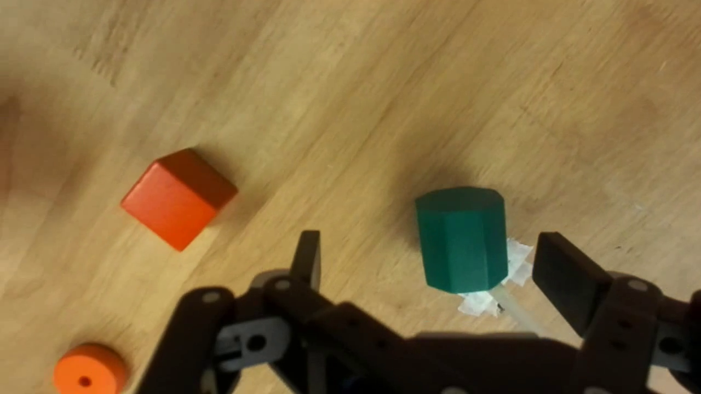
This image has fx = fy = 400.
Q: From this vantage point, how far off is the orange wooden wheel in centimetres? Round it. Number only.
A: 22
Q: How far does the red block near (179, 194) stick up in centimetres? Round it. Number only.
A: 3
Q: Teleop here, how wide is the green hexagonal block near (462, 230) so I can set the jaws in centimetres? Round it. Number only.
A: 4
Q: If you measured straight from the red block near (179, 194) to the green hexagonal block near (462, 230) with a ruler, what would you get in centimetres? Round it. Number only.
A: 12
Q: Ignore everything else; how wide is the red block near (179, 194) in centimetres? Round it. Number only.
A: 3
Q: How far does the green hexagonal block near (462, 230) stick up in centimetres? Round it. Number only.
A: 4
